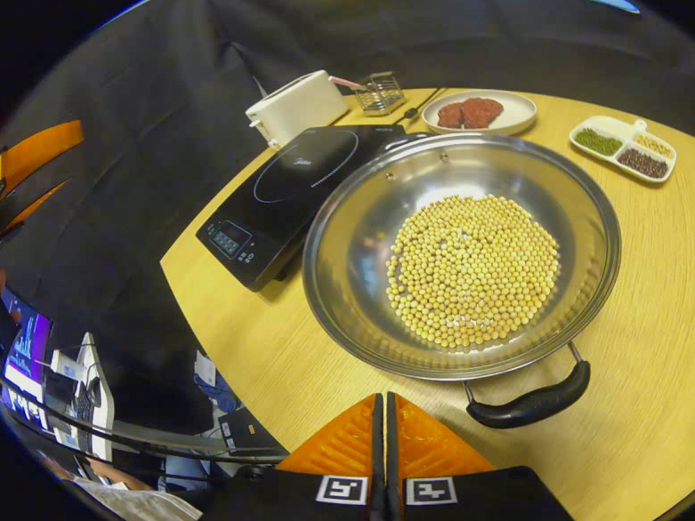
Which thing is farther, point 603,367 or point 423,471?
point 603,367

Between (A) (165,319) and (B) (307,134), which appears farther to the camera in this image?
(A) (165,319)

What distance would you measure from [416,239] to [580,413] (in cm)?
24.8

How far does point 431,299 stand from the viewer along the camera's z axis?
9.60 inches

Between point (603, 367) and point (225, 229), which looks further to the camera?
point (225, 229)

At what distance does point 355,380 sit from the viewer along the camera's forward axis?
0.246m

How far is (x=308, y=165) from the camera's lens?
0.431 m

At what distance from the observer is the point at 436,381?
214mm

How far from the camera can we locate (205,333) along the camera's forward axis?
1.261 ft

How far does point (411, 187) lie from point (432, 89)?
0.514 meters

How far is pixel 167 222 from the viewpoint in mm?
1012

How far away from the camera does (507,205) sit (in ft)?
0.845

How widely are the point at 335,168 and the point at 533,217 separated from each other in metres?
0.273

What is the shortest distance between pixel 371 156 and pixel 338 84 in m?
0.619

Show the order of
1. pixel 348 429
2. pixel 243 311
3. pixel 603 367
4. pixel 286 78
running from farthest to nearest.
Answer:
pixel 286 78, pixel 243 311, pixel 603 367, pixel 348 429

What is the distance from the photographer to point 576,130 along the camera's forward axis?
0.289 meters

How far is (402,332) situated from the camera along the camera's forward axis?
23.1cm

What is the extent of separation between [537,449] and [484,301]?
15.4 centimetres

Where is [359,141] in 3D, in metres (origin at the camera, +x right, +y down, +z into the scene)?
(0.013, -0.215, 0.419)

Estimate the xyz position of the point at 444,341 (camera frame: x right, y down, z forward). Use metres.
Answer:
(0.078, 0.075, 0.213)

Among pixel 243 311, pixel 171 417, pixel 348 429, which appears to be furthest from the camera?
pixel 171 417

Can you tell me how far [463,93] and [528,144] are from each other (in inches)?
13.58

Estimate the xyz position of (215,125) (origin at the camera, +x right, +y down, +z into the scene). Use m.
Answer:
(-0.569, -0.640, 0.983)
